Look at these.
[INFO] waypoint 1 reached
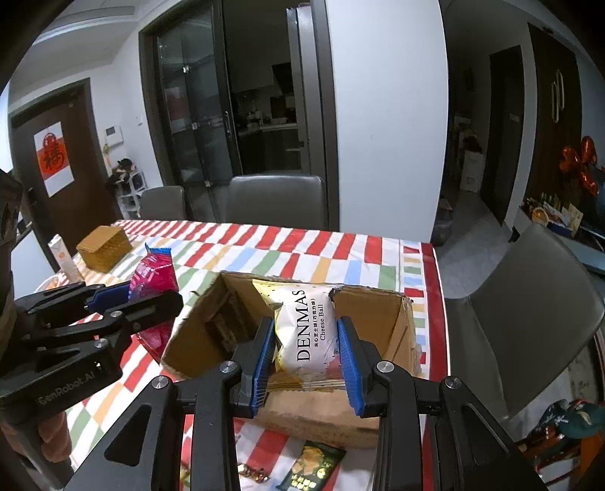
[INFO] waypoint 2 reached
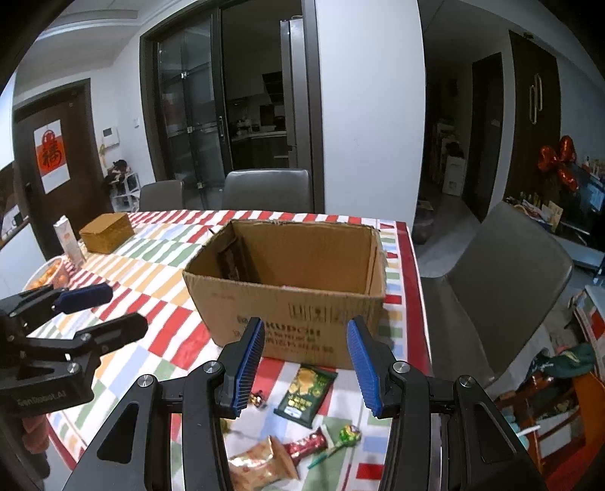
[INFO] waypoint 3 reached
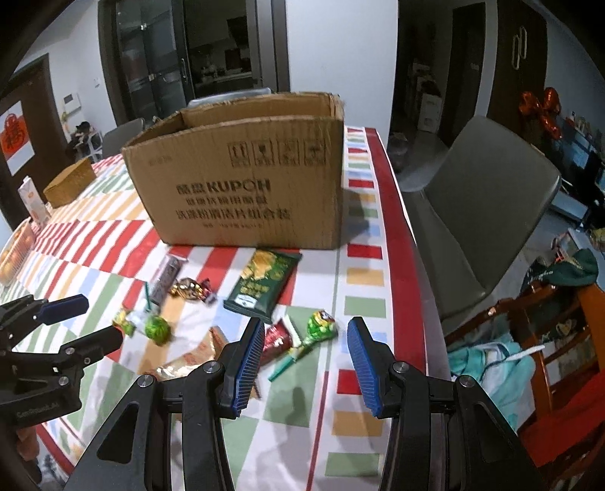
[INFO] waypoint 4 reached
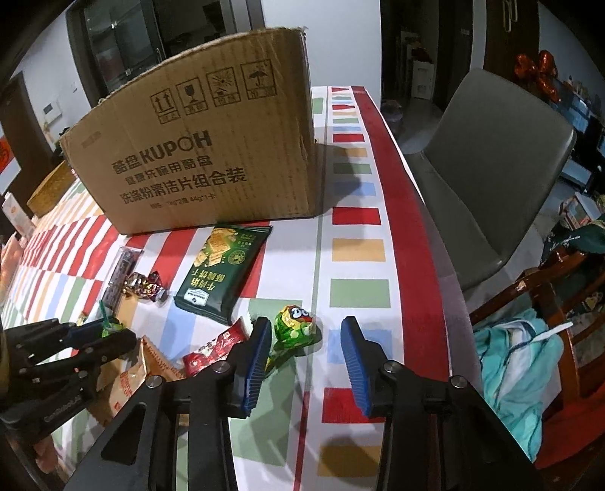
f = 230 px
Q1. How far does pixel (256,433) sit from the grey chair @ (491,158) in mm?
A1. 619mm

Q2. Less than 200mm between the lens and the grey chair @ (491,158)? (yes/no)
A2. no

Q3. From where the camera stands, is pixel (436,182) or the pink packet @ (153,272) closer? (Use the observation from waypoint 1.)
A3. the pink packet @ (153,272)

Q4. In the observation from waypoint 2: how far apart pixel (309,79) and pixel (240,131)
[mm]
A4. 2782mm

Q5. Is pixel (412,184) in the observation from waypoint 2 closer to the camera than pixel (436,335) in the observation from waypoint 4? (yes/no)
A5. no

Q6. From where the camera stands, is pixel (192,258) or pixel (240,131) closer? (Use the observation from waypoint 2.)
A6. pixel (192,258)

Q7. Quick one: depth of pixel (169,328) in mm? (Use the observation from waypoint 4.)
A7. 152mm

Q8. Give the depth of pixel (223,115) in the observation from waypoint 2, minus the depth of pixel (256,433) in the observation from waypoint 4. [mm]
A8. 1252mm

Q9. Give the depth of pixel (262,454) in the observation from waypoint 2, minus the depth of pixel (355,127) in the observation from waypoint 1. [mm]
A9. -889mm

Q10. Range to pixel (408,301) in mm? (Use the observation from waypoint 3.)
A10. 217mm

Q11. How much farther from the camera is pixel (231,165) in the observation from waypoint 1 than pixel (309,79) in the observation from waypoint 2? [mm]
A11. 501mm

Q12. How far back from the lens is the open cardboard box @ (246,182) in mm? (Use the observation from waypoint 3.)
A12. 198mm

